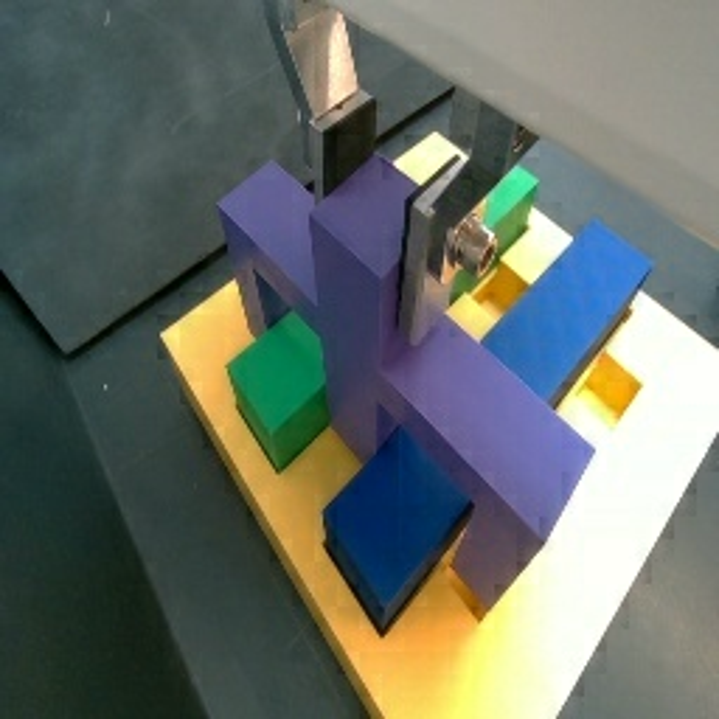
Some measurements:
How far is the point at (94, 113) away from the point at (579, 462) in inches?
Approximately 13.4 inches.

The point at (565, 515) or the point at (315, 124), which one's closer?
The point at (315, 124).

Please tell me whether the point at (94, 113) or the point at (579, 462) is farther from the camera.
The point at (94, 113).

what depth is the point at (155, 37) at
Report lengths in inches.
Approximately 12.6 inches.

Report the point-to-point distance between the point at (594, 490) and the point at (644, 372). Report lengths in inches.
Approximately 2.6 inches.

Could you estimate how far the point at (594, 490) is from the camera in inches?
Approximately 8.1 inches.

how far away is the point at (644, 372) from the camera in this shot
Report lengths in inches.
Approximately 9.2 inches.

